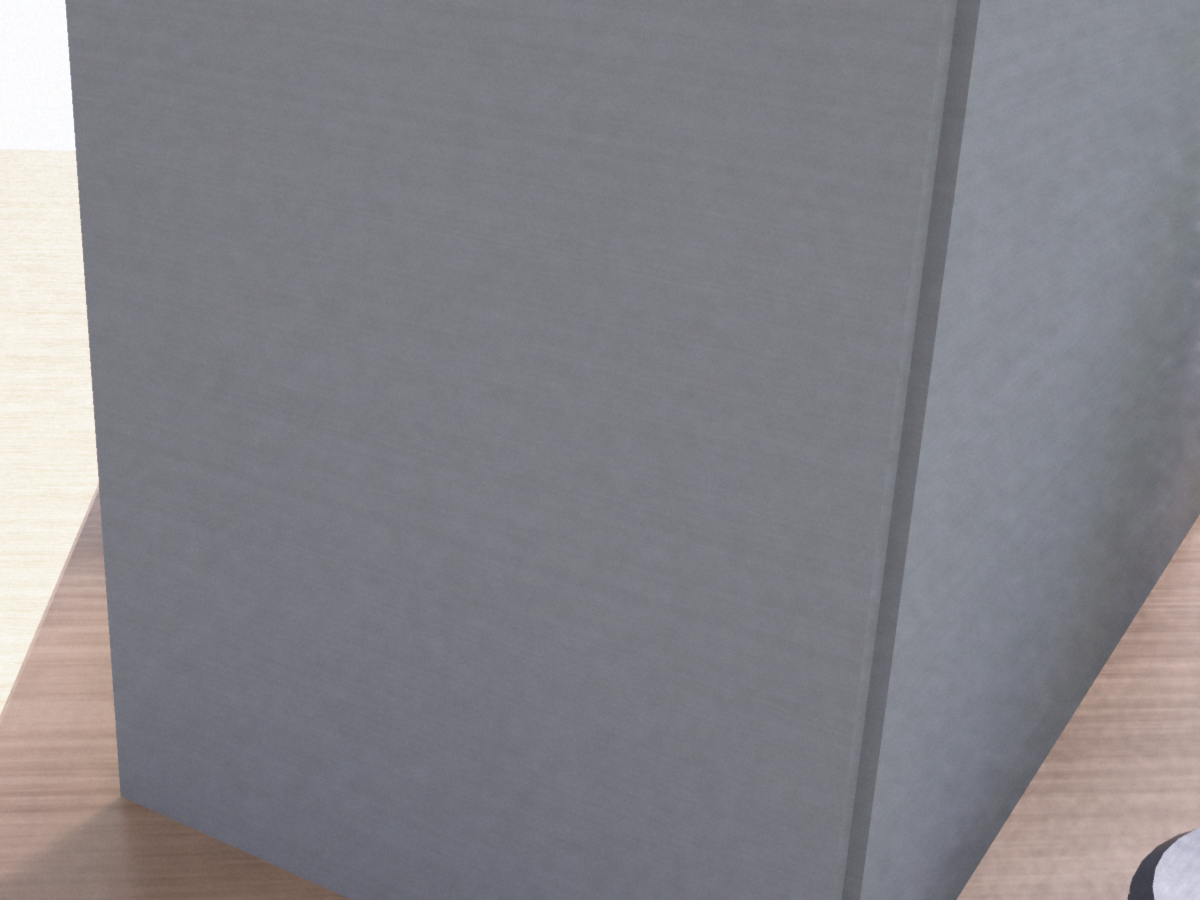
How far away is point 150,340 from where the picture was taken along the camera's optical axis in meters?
0.344

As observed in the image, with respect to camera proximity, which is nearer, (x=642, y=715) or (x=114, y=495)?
(x=642, y=715)

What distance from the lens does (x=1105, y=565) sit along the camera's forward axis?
447 mm

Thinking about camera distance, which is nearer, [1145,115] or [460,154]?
[460,154]

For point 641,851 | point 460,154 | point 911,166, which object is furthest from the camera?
point 641,851

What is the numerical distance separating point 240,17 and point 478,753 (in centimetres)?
15.2

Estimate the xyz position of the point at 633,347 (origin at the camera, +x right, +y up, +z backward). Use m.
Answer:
(0.006, 0.018, -0.283)

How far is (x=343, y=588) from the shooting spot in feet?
1.106

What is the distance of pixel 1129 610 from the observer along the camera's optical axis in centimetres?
50.3

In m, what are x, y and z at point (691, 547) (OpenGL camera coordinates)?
(0.016, -0.017, -0.290)

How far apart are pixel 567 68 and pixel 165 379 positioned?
0.123m

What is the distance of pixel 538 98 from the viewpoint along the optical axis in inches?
10.94

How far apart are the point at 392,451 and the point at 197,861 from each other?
0.401ft

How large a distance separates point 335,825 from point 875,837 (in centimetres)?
12.6

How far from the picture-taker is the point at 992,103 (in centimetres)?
25.7

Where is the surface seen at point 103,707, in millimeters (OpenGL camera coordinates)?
(-133, -69, -435)

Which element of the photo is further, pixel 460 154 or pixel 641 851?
pixel 641 851

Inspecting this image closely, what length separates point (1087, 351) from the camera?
36.2 centimetres

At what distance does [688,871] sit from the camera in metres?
0.312

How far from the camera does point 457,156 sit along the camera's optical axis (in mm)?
290

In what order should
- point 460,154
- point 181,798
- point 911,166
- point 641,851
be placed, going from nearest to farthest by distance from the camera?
point 911,166 < point 460,154 < point 641,851 < point 181,798

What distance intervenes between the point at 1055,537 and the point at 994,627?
0.144ft

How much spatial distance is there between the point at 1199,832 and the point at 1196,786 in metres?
0.086
